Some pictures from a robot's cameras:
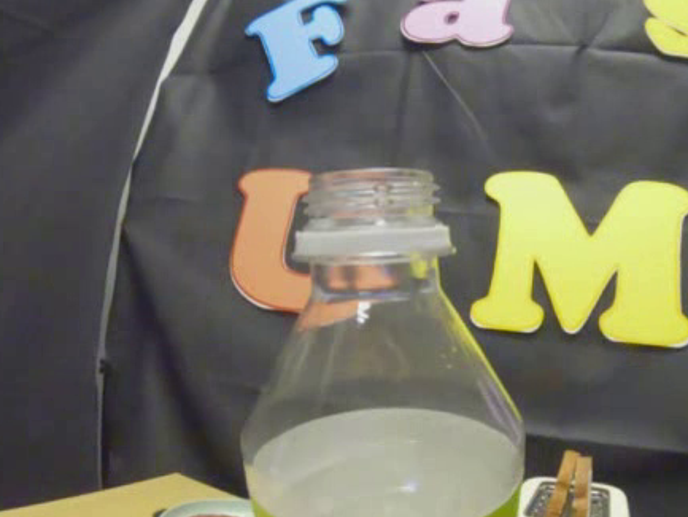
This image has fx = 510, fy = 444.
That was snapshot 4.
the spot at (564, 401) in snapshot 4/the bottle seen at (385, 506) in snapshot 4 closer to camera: bottle seen at (385, 506) in snapshot 4
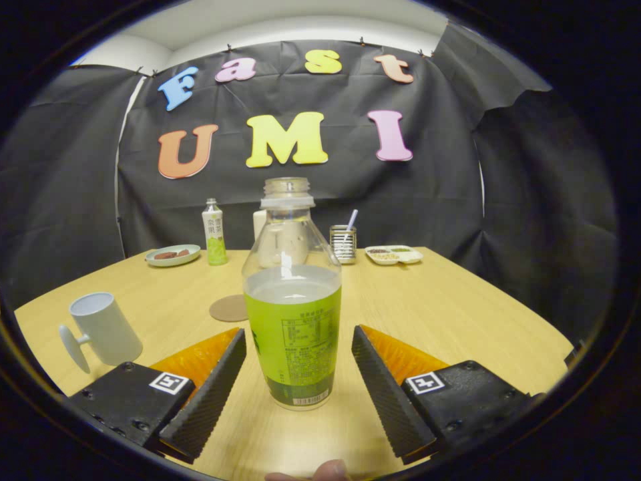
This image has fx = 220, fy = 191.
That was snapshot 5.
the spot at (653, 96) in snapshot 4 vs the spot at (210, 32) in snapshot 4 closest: spot at (653, 96) in snapshot 4
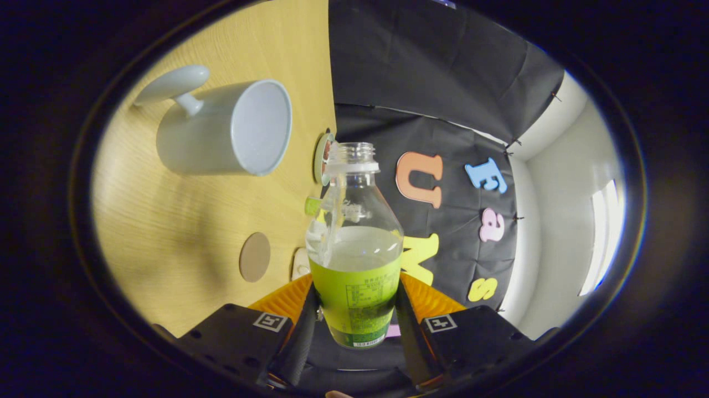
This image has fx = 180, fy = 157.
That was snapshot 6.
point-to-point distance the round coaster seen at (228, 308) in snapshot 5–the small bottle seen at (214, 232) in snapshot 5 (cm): 30.8
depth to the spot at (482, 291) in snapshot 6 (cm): 78.8
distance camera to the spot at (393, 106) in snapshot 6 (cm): 86.0
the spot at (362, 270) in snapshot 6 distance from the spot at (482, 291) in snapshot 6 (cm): 122.2
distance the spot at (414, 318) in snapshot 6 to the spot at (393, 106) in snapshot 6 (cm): 107.0
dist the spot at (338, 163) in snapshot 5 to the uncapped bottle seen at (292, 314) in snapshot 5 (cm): 76.5
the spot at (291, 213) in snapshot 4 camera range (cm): 86.8
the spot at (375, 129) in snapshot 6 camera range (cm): 85.2
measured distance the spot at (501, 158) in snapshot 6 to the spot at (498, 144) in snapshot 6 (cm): 14.2
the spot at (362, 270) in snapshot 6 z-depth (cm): 8.7
